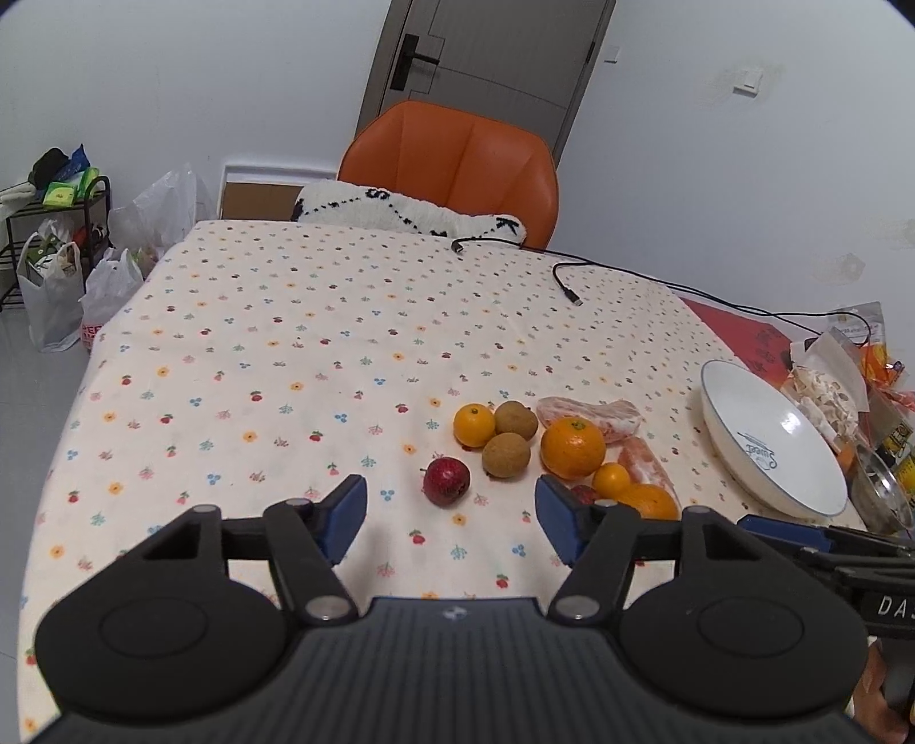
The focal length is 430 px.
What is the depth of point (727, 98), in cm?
85.9
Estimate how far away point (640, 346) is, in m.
0.436
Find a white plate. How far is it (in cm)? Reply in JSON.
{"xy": [773, 450], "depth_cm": 34.4}
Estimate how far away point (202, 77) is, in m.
1.026
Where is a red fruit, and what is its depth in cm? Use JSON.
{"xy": [446, 481], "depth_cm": 20.3}
